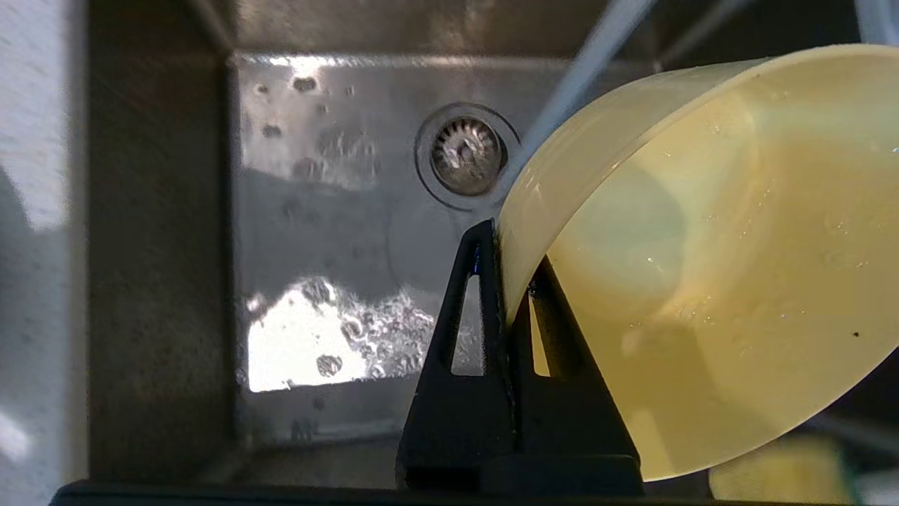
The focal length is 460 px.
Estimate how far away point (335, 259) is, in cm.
42.2
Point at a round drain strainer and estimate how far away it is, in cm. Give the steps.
Location: (466, 153)
Opposite edges: (450, 190), (483, 123)
Size in pixels = sqrt((483 - 450)^2 + (190 - 123)^2) = 75 px
True size ≈ 7.7 cm
Distance = focal length * true size / size in pixels = 460 * 7.7 / 75 = 47.2 cm
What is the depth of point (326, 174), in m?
0.426
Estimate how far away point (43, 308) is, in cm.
20.6
